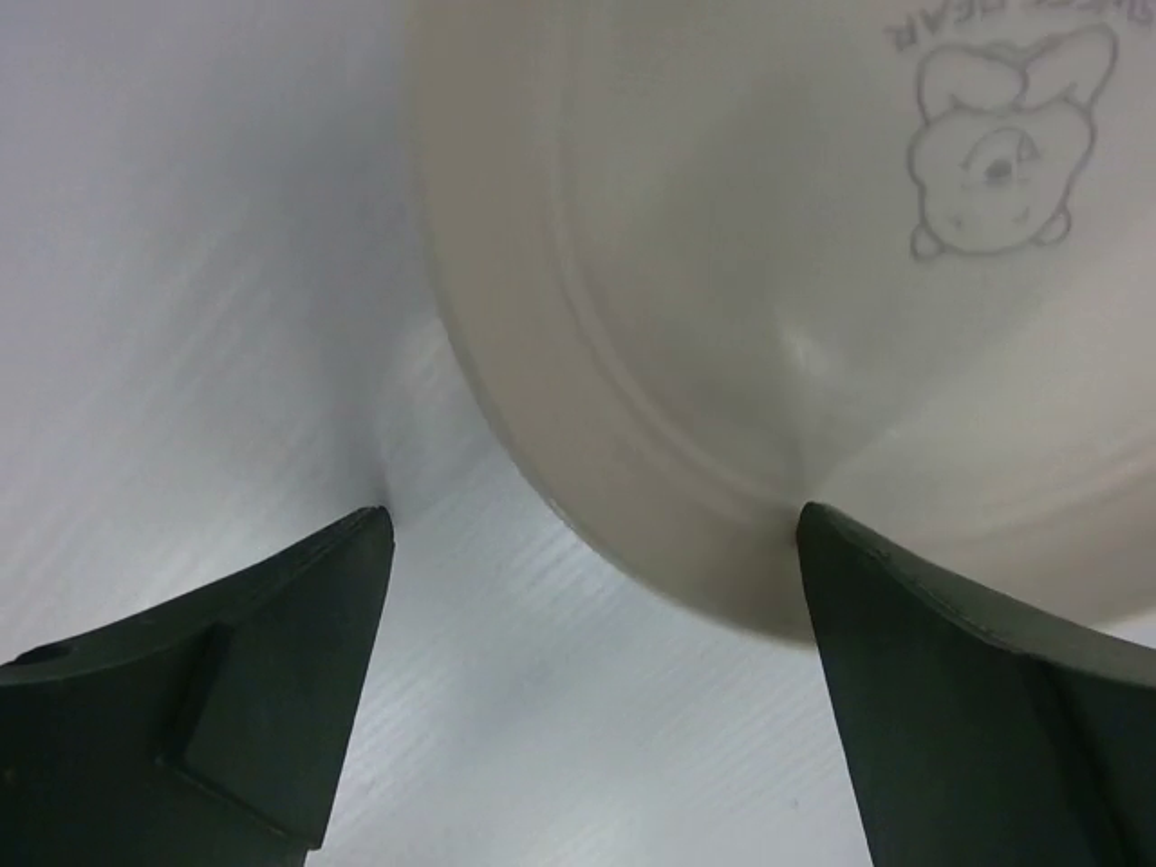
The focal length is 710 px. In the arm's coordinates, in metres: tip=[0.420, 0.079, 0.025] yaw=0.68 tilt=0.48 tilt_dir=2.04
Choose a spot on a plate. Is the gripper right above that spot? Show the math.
Plate: pixel (772, 257)
Going straight down, the gripper lands at: (591, 525)
Offset right in the image ≈ 0.035 m
Offset up in the image ≈ 0.054 m
Image right, in the arm's axes = (cos(yaw), sin(yaw)) = (cos(0.68), sin(0.68)) = (0.778, 0.629)
Image up, in the arm's axes = (-sin(yaw), cos(yaw)) = (-0.629, 0.778)
Move = offset right * image right + offset up * image up = 0.035 * (0.778, 0.629) + 0.054 * (-0.629, 0.778) = (-0.007, 0.064) m
New position = tip + move = (0.420, 0.079) + (-0.007, 0.064) = (0.413, 0.143) m
Distance to move = sqrt((-0.007)^2 + 0.064^2) = 0.064 m
Lined up (within 0.02 m)? 0.064 >= 0.02, so no
